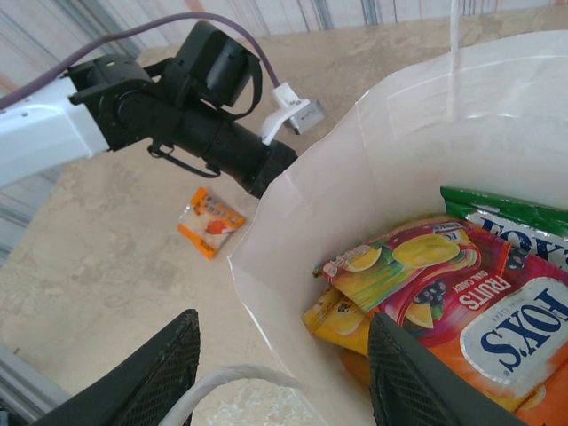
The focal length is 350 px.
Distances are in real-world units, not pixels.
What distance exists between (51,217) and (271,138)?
56.5 centimetres

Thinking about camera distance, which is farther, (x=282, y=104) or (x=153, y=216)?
(x=153, y=216)

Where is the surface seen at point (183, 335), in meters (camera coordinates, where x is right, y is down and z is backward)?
(-0.023, 0.029, -0.082)

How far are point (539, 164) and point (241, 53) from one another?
263mm

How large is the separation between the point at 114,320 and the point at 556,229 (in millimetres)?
543

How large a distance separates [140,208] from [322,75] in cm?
38.7

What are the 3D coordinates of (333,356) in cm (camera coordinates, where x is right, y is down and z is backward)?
(3.7, 10.5, -25.2)

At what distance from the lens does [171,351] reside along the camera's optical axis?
76mm

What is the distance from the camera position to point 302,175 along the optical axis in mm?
197

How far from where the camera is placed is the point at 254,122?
0.60 metres

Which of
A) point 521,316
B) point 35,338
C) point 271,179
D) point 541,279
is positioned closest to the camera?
point 521,316

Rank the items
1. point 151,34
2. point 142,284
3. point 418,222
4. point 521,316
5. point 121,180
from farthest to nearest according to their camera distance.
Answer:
point 151,34 → point 121,180 → point 142,284 → point 418,222 → point 521,316

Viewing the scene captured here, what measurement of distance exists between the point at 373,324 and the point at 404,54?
54.8cm

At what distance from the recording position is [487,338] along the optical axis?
0.19m

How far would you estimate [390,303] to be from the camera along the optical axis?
218 millimetres

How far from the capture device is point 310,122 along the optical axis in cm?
39.7

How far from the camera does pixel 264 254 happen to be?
0.19 m

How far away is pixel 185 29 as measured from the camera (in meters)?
0.77

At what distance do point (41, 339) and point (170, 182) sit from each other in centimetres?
32.7

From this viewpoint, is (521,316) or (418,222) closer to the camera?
(521,316)

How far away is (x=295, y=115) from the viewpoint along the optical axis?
0.39 m

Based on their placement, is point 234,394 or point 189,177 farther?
point 189,177

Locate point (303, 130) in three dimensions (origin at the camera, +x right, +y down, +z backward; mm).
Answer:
(25, -92, -398)
